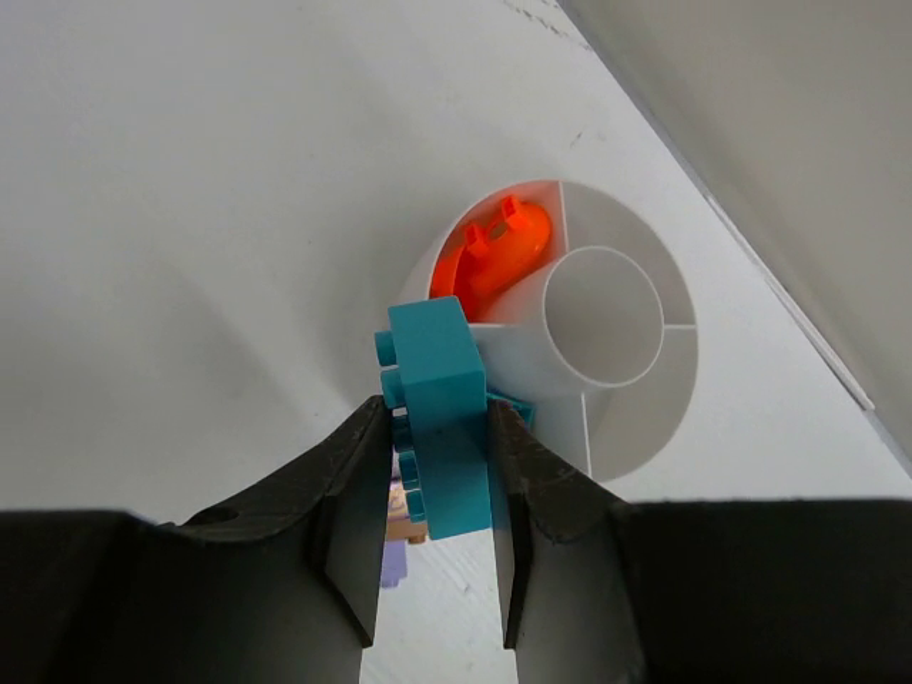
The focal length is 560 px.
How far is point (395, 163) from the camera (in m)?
0.347
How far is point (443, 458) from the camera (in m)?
0.149
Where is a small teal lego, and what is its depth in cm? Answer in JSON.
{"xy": [435, 381], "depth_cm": 13.2}
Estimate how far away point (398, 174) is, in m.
0.346
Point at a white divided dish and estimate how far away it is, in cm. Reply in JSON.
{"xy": [590, 341], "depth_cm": 26.9}
